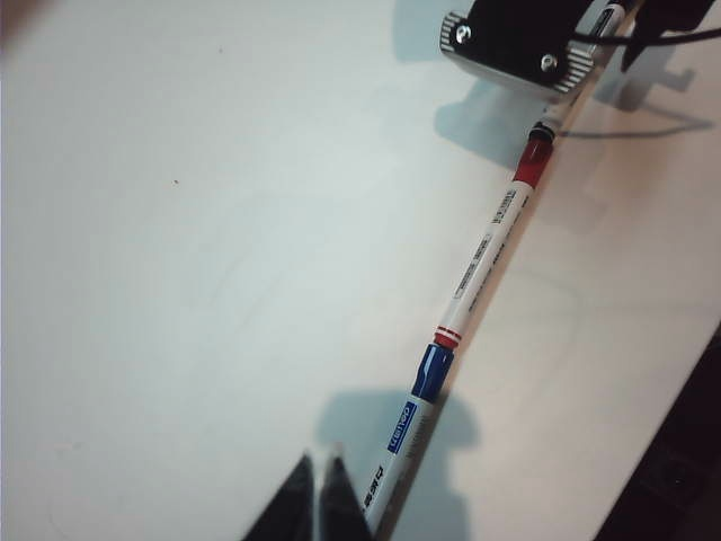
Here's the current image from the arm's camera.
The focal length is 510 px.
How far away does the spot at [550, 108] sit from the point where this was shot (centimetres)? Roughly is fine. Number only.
34
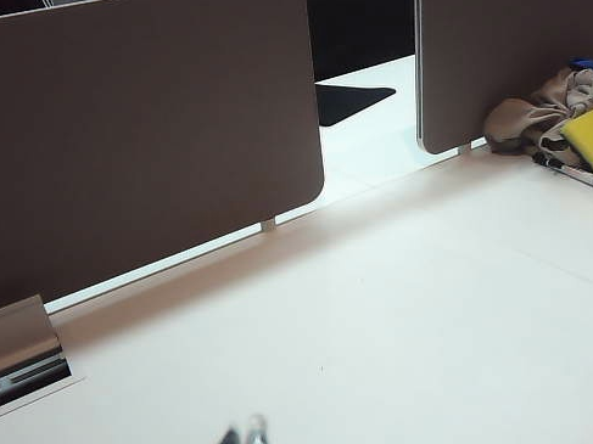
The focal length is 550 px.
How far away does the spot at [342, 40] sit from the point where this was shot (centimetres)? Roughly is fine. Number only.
249
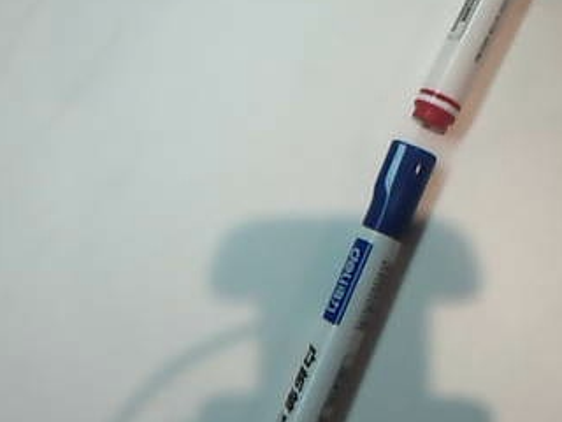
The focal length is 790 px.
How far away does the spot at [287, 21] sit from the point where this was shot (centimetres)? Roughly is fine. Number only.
28
